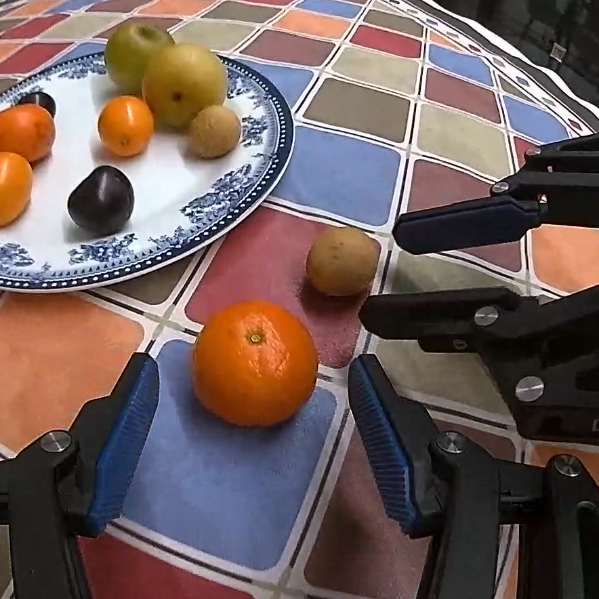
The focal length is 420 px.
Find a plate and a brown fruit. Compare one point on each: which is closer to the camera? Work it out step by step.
Plate: at (259, 196), depth: about 17.8 cm
Brown fruit: at (343, 261), depth: about 15.1 cm
Compare the depths: 15.1 < 17.8
Answer: brown fruit
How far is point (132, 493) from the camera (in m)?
0.115
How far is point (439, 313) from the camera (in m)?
0.115
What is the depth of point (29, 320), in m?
0.152
